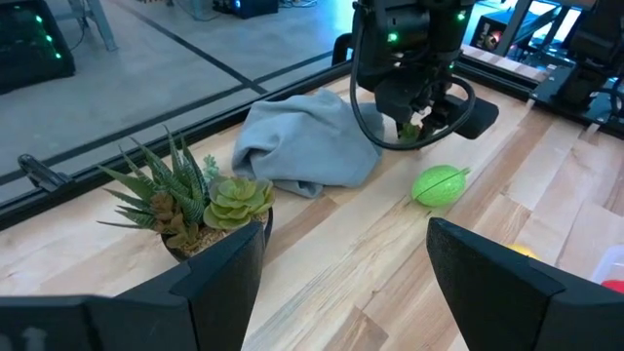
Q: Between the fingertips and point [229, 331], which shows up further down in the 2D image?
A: point [229, 331]
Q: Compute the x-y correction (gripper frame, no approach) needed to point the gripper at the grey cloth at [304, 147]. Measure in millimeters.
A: 24 millimeters left / 42 millimeters down
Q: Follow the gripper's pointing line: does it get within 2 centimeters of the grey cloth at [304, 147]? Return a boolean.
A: false
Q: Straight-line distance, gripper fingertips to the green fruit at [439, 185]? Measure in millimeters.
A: 303 millimeters
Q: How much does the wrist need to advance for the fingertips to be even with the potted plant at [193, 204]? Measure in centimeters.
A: 14.2 centimeters
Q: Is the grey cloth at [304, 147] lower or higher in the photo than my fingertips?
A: higher
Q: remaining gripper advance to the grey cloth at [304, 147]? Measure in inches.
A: 11.2 inches
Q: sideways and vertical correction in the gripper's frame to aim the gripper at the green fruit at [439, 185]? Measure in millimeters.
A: 138 millimeters right / 82 millimeters down
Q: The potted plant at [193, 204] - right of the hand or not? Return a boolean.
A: false
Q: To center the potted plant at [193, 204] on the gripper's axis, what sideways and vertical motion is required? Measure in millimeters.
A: 112 millimeters left / 54 millimeters down
